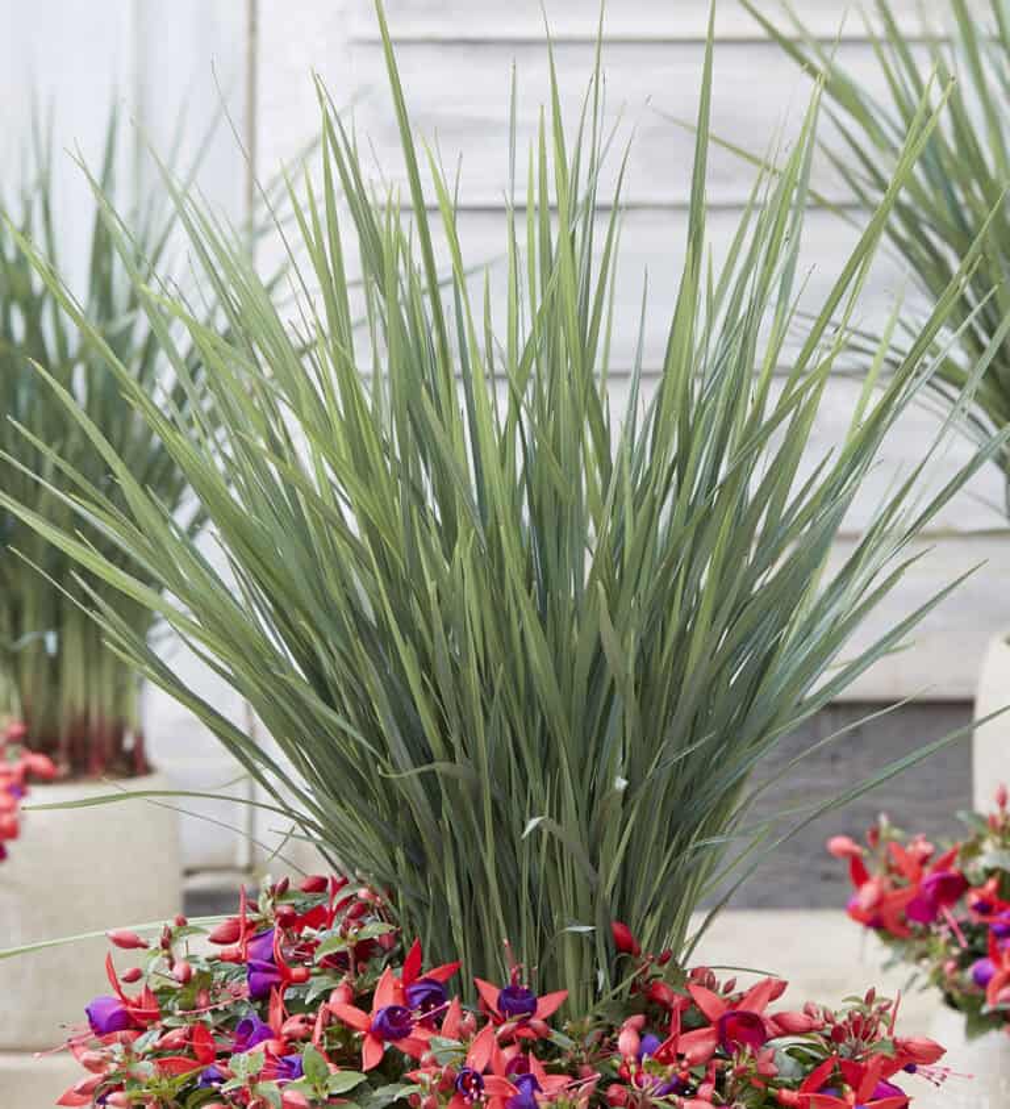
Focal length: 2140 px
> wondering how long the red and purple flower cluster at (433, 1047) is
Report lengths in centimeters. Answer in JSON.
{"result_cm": 37.2}
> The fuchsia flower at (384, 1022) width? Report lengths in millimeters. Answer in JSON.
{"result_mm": 45}
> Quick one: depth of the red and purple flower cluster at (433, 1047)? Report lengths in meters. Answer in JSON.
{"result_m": 0.902}
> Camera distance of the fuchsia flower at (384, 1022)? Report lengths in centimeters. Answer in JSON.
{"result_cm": 91.7}
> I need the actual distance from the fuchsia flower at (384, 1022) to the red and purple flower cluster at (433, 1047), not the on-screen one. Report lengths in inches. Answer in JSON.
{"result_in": 1.1}
